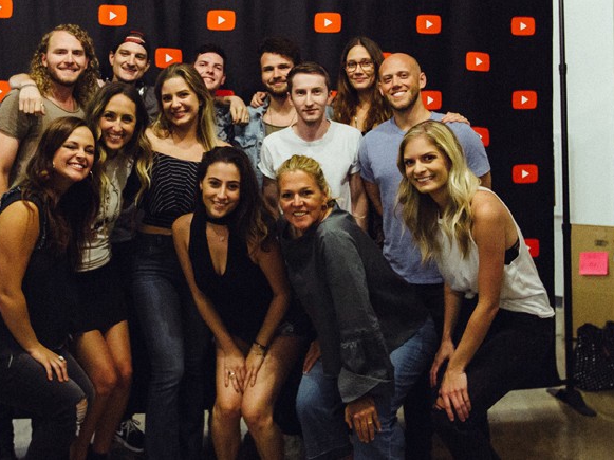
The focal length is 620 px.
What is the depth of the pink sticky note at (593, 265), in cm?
386.7
